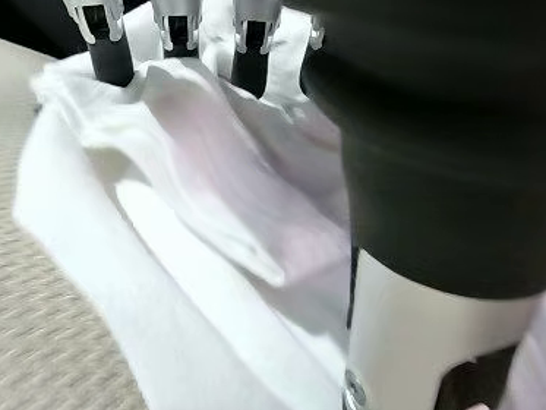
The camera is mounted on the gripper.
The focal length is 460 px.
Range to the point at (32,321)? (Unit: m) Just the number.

0.101

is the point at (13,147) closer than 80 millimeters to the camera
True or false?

False.

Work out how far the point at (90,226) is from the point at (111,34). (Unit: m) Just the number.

0.062

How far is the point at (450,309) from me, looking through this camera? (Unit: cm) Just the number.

6.7

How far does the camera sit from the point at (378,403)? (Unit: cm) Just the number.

8.5

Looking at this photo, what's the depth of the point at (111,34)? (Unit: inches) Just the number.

5.5

